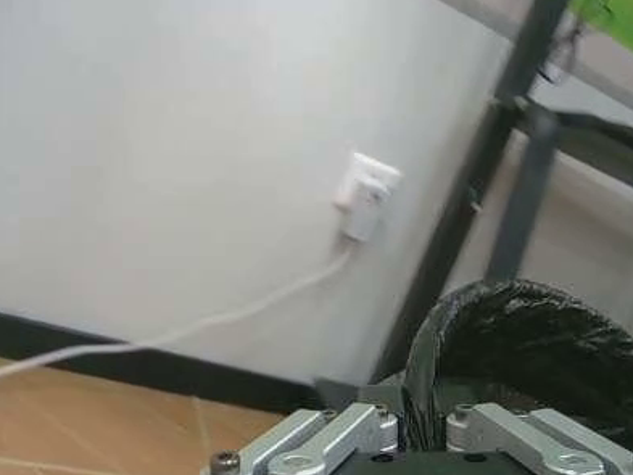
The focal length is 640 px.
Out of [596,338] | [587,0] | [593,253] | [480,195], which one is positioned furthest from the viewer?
[593,253]

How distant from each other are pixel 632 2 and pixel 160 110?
2.558 ft

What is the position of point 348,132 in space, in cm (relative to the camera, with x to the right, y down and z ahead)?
(4.9, -15.5, 94.9)

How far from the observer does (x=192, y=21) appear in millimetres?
856

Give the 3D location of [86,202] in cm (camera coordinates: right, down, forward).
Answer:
(-30.3, -4.6, 87.9)

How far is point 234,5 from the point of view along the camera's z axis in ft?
2.835

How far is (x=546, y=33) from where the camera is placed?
857mm

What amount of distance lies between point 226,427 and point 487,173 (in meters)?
0.524

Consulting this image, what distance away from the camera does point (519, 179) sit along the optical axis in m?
0.759

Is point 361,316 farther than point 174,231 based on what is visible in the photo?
Yes

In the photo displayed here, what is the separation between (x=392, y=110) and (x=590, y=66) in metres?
0.363

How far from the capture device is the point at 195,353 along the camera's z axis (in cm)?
97.3

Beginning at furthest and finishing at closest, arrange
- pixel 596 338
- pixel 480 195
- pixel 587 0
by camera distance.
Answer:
pixel 587 0
pixel 480 195
pixel 596 338

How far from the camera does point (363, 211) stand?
0.950 meters

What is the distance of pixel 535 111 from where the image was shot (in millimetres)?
779

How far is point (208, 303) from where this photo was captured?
0.959 m

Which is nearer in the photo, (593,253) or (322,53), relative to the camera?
(322,53)

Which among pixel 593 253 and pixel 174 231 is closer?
pixel 174 231

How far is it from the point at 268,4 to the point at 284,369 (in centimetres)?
54.5

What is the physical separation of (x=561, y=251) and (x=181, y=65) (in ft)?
2.333

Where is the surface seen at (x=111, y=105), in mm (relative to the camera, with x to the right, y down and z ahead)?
(-263, -170, 857)

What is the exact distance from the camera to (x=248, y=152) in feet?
3.013

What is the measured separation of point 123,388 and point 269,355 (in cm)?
21.7
